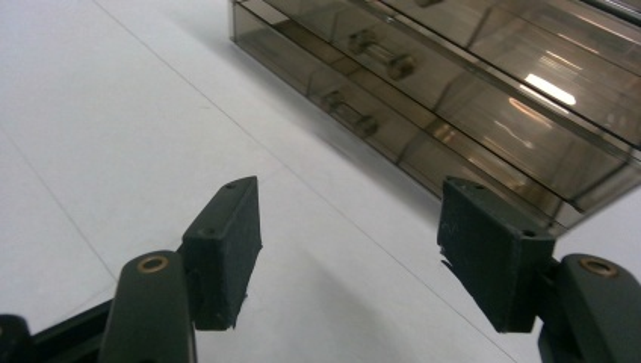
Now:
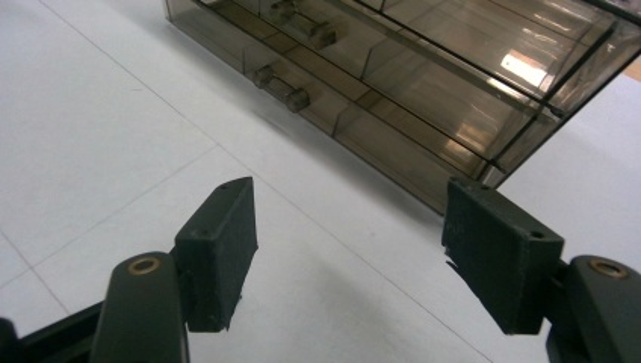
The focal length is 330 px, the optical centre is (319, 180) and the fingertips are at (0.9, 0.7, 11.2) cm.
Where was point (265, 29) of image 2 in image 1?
[332, 54]
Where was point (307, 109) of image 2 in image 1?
[373, 136]
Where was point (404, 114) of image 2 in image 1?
[475, 146]
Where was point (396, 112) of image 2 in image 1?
[467, 144]
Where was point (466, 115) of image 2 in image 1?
[545, 152]
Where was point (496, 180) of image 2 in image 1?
[571, 219]
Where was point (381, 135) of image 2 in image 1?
[447, 165]
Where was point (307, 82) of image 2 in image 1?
[376, 110]
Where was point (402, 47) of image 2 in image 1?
[483, 83]
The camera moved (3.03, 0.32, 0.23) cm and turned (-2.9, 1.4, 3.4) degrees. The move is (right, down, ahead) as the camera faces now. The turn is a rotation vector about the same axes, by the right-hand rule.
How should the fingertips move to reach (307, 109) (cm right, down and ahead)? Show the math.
Match in image 1: (373, 136)
Lens distortion: small
With the camera's turn undone = (373, 136) rotated by (2.9, -1.4, -3.4) degrees = (362, 116)
Disparity in x = 362 - 307 = 55 px
Pixels from centre = 362 - 319 = 43 px
Depth = (focal length * move right - pixels from centre * move ahead) / disparity = (330 * 3.03 - 43 * 0.23) / 55 = (999.9 - 9.89) / 55 = 990.01 / 55 = 18.0 cm
Right of the camera = (x - centre x) * depth / focal length = (307 - 319) * 18.0 / 330 = -0.7 cm
Down from the camera = (y - centre y) * depth / focal length = (109 - 180) * 18.0 / 330 = -3.9 cm
From the fingertips = (right, down, depth) - fingertips = (-0.7, -3.9, 18.0) - (0.9, 0.7, 11.2) = (-1.6, -4.6, 6.8) cm
Would closing now pinch that exact spot? no
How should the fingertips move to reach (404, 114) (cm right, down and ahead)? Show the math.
Match in image 1: (475, 146)
Lens distortion: small
With the camera's turn undone = (475, 146) rotated by (2.9, -1.4, -3.4) degrees = (464, 121)
Disparity in x = 464 - 404 = 60 px
Pixels from centre = 464 - 319 = 145 px
Depth = (focal length * move right - pixels from centre * move ahead) / disparity = (330 * 3.03 - 145 * 0.23) / 60 = (999.9 - 33.35) / 60 = 966.55 / 60 = 16.1 cm
Right of the camera = (x - centre x) * depth / focal length = (404 - 319) * 16.1 / 330 = 4.1 cm
Down from the camera = (y - centre y) * depth / focal length = (114 - 180) * 16.1 / 330 = -3.2 cm
From the fingertips = (right, down, depth) - fingertips = (4.1, -3.2, 16.1) - (0.9, 0.7, 11.2) = (3.2, -3.9, 4.9) cm
Would closing now pinch that exact spot? no
